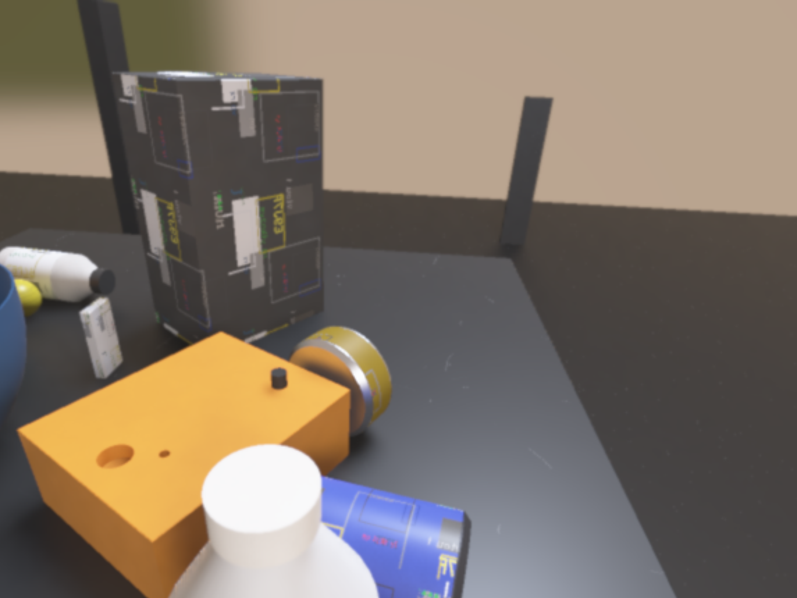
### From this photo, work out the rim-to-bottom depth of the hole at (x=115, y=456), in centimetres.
1.1 centimetres.

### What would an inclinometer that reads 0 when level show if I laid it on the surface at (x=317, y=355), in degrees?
89°.

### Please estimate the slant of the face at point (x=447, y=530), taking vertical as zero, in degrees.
87°.

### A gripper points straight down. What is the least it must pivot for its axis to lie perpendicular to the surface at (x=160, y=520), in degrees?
0°.

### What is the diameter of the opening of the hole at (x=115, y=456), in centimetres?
2.1 centimetres.

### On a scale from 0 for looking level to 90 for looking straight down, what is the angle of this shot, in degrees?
25°.

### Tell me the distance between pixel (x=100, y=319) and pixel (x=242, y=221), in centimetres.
15.6 centimetres.

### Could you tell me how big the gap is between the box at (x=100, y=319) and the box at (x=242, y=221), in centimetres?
6.5 centimetres.

